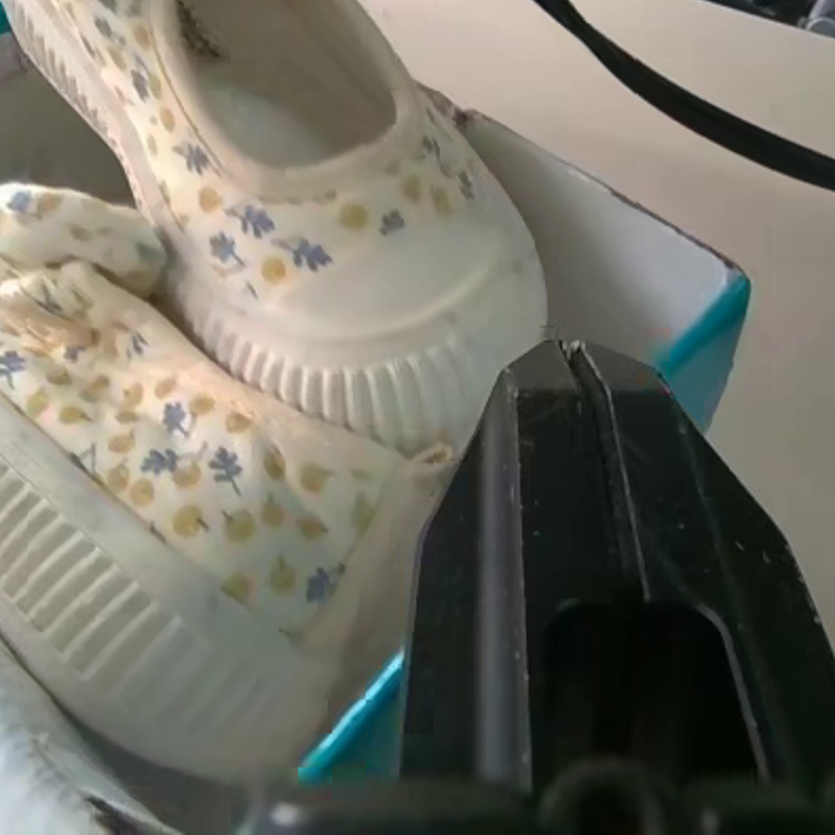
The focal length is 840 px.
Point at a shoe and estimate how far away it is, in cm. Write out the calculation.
Location: (354, 263)
Edges: (136, 194), (380, 33)
Size in the image = sqrt((380 - 136)^2 + (194 - 33)^2) = 292 px
Physical size ≈ 6.1 cm
Depth = focal length * physical size / size in the image = 840 * 6.1 / 292 = 17.5 cm
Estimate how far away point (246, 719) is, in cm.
14.0
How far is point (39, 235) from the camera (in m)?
0.161
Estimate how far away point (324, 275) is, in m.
0.161
